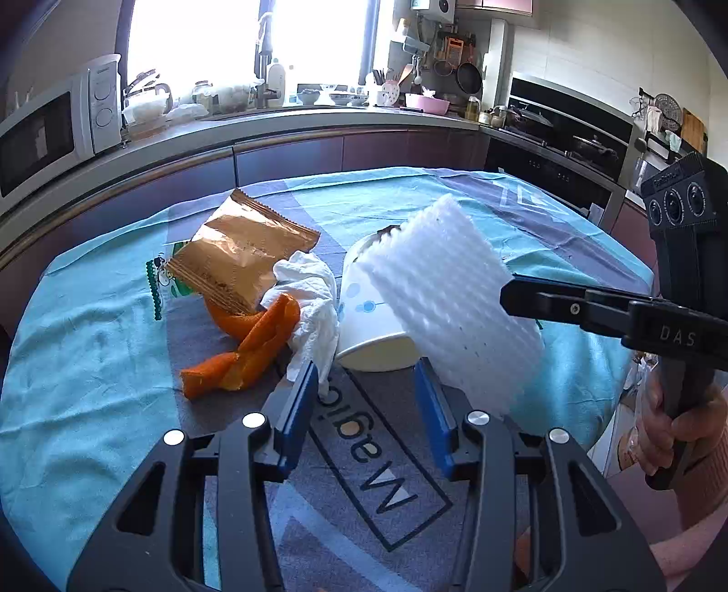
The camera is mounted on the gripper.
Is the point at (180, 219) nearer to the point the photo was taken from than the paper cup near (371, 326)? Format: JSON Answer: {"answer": false}
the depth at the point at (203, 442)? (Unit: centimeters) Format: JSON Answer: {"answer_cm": 6.9}
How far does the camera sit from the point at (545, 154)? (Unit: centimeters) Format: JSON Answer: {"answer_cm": 112.6}
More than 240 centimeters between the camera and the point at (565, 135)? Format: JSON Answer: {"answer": false}
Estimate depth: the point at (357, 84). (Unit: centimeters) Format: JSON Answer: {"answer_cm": 134.2}
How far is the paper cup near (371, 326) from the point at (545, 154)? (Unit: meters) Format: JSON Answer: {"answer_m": 1.565}
